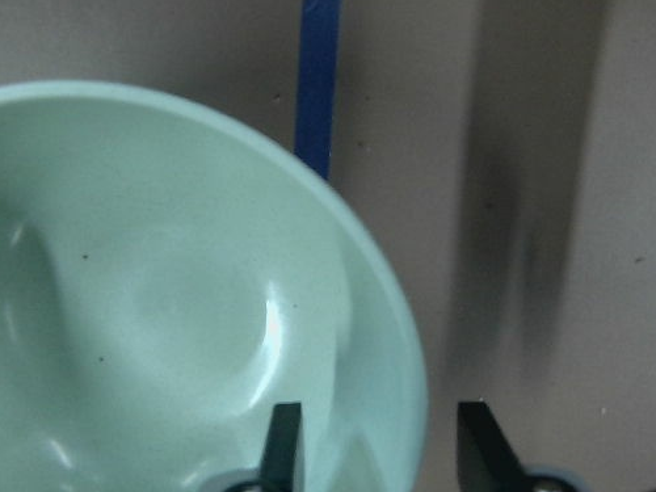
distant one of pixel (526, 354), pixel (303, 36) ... Pixel (526, 354)
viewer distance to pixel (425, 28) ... 0.154 m
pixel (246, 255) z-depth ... 0.167 m
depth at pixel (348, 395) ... 0.153 m
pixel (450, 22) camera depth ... 0.153 m
